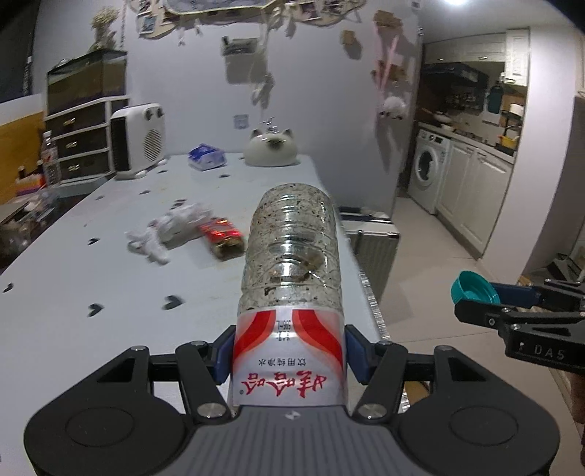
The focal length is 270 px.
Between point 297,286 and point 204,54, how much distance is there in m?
1.064

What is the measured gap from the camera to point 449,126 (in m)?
2.200

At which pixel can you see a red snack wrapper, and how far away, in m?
(223,236), 0.410 m

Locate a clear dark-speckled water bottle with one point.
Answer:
(293, 256)

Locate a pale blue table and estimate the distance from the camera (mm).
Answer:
(73, 275), 345 mm

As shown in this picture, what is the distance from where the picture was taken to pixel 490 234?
5.448ft

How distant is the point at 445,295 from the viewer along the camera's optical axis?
1.526 meters

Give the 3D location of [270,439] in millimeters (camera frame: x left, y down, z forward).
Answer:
(5, 36, 50)

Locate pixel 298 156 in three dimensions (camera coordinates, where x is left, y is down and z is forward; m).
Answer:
(-0.026, -0.419, 0.973)

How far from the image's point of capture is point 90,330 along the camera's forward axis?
0.868ft

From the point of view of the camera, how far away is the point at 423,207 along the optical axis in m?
2.659

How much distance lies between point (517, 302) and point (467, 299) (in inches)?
2.44

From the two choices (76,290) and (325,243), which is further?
(76,290)

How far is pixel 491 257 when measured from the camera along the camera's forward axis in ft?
5.413

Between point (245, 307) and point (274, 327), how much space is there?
0.022 meters

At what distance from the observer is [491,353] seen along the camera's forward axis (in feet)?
3.745

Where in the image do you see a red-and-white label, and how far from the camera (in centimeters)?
(289,352), 10.8 centimeters

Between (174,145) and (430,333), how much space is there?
1487mm

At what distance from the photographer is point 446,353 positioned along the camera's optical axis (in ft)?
0.286

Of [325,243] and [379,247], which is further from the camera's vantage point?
[379,247]

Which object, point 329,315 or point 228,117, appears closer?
point 329,315
